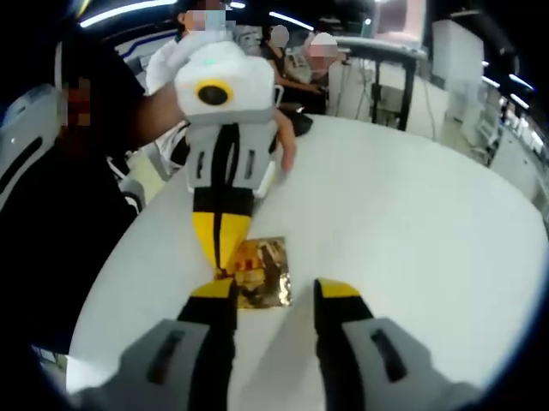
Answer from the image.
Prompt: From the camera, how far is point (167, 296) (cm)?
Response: 12.8 cm

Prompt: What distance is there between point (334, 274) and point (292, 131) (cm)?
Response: 14.6 cm

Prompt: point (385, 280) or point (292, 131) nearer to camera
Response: point (385, 280)

